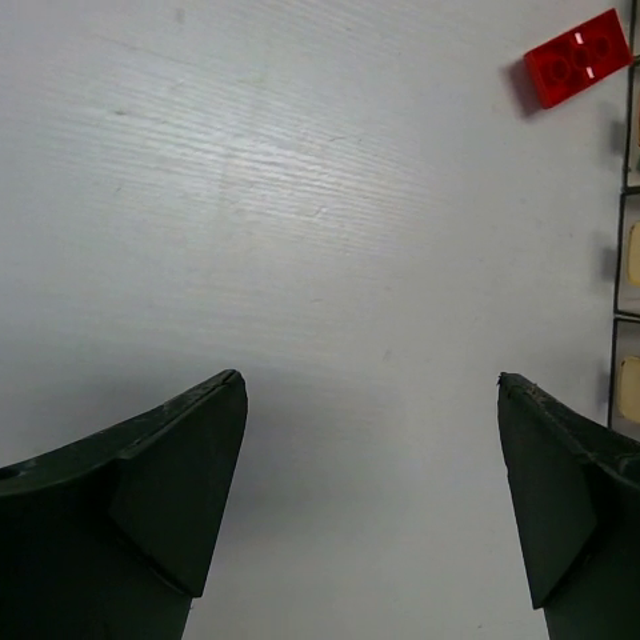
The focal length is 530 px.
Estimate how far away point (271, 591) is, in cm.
27.9
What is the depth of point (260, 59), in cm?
24.7
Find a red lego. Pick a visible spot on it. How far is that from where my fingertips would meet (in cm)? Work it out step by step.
Where the fingertips would meet: at (369, 384), depth ~ 14.9 cm
Red lego: at (587, 54), depth ~ 28.6 cm
Forward = object depth - fingertip depth = 28.6 - 14.9 = 13.7 cm
Right of the fingertips ~ 11.5 cm
Down from the fingertips ~ -16.6 cm
Total distance = sqrt(forward**2 + right**2 + down**2) = sqrt(13.7**2 + 11.5**2 + (-16.6)**2) = 24.4 cm
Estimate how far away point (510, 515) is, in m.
0.328
